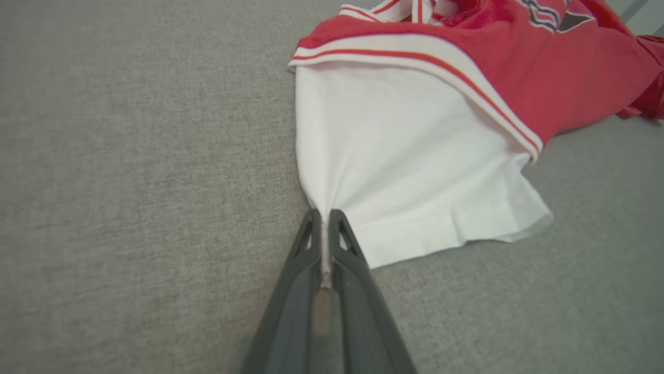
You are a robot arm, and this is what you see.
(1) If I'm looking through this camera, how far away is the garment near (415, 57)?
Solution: 5.3 inches
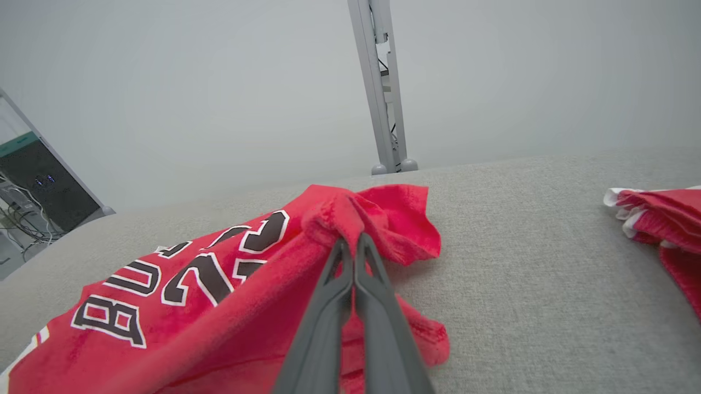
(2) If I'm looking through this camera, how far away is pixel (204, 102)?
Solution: 25.1 inches
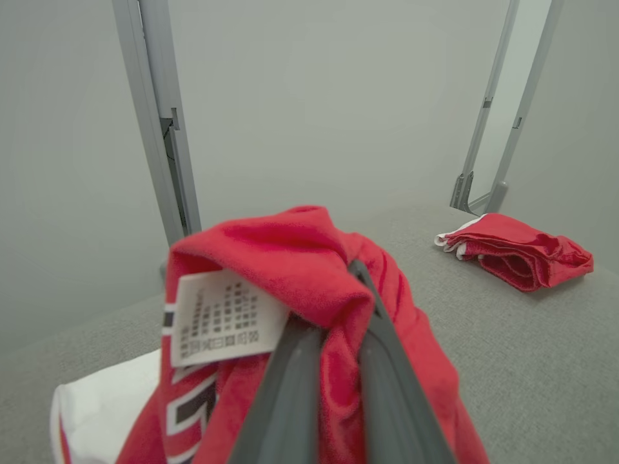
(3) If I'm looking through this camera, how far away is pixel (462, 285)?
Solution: 14.0 inches
